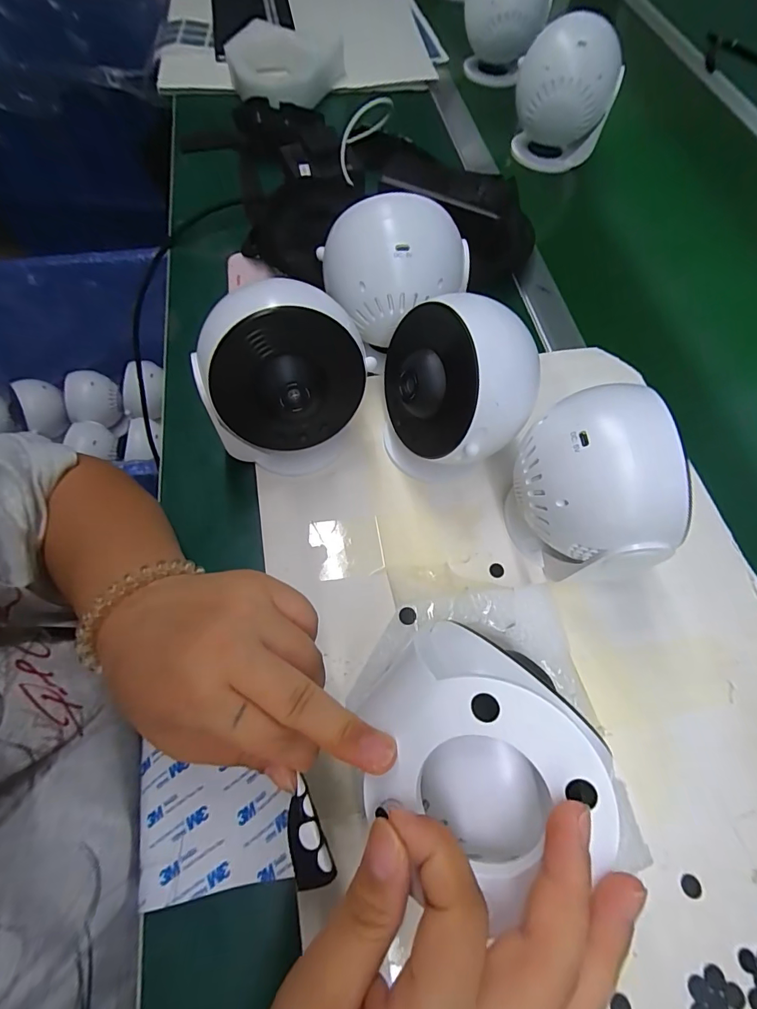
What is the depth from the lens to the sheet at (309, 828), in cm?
17.4
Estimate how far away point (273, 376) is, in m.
0.255
